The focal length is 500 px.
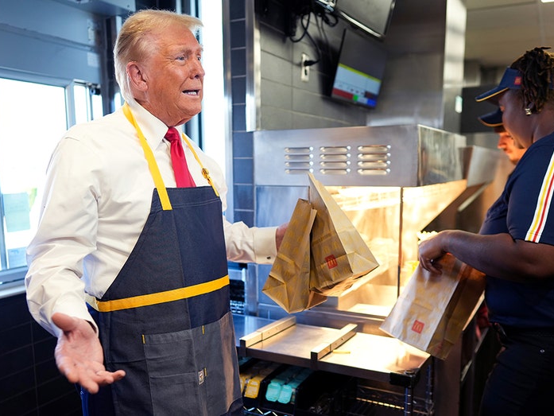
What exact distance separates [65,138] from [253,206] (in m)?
1.15

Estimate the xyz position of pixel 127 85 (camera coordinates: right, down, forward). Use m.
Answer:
(-0.44, -0.36, 1.47)

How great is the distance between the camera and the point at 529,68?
5.28ft

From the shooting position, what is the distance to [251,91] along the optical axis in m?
2.36

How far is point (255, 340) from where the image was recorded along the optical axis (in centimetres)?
197

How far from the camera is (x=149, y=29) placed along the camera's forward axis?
1407 millimetres

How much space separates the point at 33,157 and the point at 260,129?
4.66ft

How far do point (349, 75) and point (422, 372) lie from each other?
2020 millimetres

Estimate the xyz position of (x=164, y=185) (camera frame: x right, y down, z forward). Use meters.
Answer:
(-0.31, -0.06, 1.41)

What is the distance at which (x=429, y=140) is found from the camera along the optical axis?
2.06 metres

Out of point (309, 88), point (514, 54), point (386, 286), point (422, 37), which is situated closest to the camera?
point (386, 286)

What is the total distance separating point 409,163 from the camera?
6.38ft

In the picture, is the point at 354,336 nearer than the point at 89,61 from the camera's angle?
Yes

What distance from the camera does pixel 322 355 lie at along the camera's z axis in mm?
1832

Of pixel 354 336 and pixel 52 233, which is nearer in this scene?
pixel 52 233

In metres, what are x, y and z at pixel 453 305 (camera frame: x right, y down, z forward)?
(0.62, 0.34, 1.73)

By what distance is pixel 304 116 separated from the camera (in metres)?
2.89

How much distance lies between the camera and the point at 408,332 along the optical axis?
1.74m

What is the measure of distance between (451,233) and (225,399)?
0.90m

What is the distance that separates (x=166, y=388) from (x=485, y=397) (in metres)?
1.04

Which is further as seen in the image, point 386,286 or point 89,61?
point 89,61

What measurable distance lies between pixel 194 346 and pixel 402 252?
3.35ft

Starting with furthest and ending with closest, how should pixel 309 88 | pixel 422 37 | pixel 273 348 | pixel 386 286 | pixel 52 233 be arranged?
pixel 422 37, pixel 309 88, pixel 386 286, pixel 273 348, pixel 52 233
